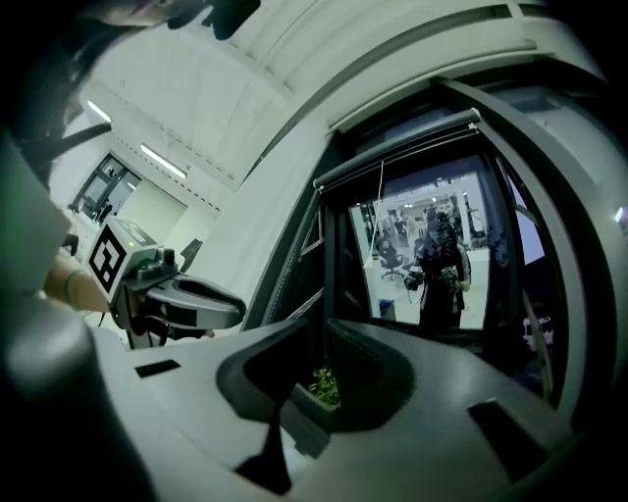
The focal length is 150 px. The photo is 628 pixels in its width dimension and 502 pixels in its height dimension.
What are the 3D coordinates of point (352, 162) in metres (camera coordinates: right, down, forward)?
(0.146, -0.335, 0.524)

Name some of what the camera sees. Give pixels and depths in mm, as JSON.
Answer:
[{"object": "bar", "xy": [400, 143], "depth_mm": 383}]

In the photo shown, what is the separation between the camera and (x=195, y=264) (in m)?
0.39

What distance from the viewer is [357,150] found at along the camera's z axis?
42.22 inches

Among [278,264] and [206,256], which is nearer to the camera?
[206,256]

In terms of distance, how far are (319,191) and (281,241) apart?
0.998 feet

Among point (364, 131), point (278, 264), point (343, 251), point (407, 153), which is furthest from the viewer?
point (364, 131)

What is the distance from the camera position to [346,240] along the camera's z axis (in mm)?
779

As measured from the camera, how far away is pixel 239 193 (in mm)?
504

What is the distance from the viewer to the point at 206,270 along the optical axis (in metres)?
0.41

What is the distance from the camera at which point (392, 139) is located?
0.41 meters

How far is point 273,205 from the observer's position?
0.60m

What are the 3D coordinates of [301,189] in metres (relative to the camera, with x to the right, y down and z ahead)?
(-0.068, -0.290, 0.710)

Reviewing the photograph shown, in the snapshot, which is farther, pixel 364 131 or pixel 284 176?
pixel 364 131

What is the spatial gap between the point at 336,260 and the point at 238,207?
0.48 m

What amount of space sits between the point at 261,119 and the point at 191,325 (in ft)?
6.21

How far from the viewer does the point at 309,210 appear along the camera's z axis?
638mm

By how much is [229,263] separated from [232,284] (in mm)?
74
